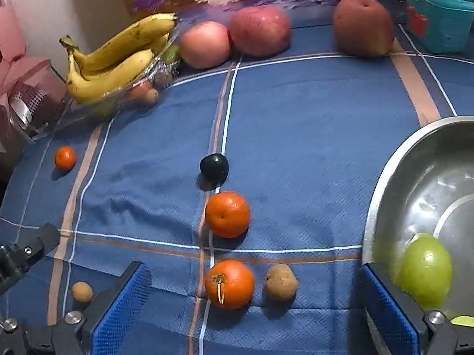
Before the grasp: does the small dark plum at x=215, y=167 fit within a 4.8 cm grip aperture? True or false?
True.

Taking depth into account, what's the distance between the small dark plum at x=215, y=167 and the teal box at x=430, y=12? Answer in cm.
Roughly 30.7 cm.

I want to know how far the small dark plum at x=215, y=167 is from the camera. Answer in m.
The small dark plum at x=215, y=167 sits about 0.223 m away.

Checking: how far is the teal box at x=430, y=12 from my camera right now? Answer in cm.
Around 18.1 cm.

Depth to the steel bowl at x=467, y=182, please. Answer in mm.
Roughly 162 mm from the viewpoint.

